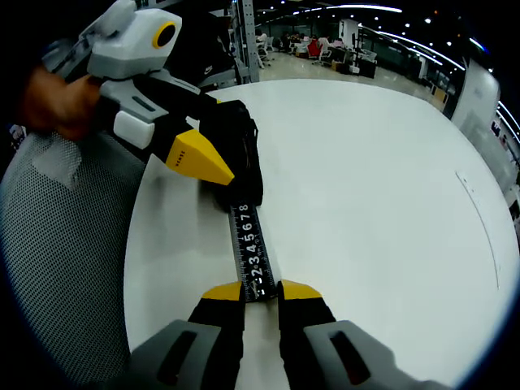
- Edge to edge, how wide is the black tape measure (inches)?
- 0.9 inches.
